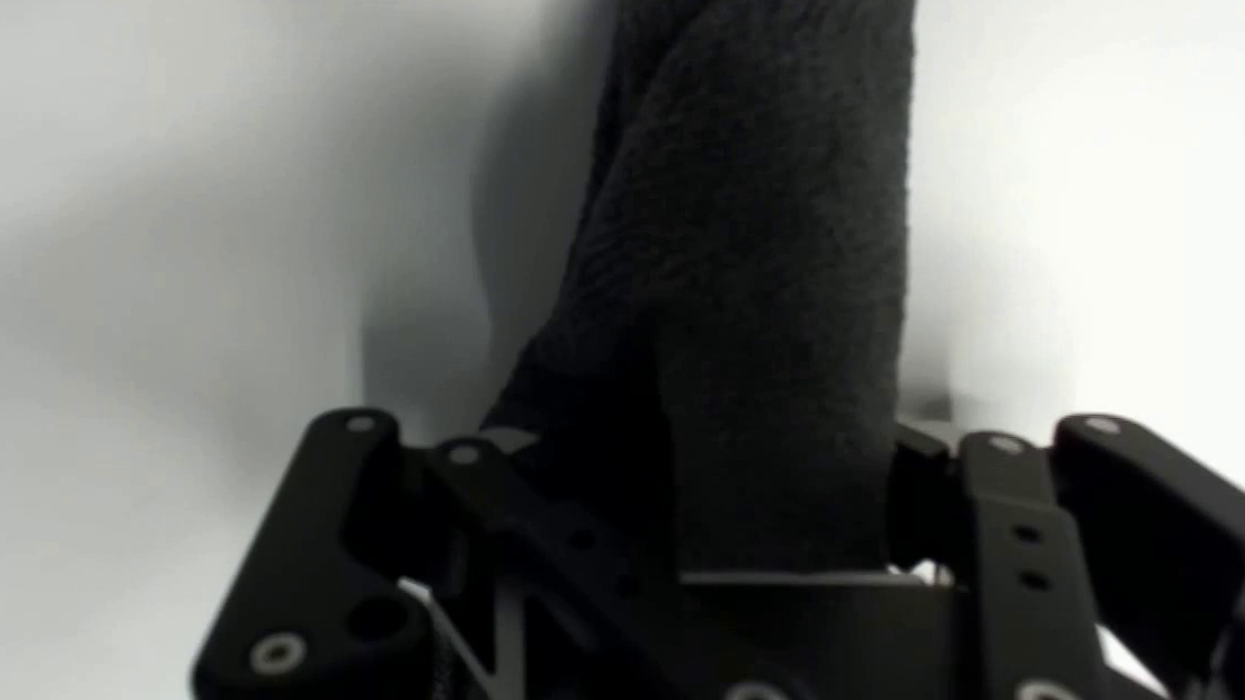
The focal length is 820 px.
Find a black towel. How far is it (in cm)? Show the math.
Position in the image: (701, 389)
Edge pixels: (582, 215), (905, 241)
Span in the image = √((905 − 582)² + (241 − 215)²) = 324 px
Actual span ≈ 5.2 cm
Depth = focal length × actual span / span in the image = 820 × 5.2 / 324 = 13.2 cm
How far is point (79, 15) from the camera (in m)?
0.156
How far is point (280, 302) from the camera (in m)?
0.163
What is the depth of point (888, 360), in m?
0.129
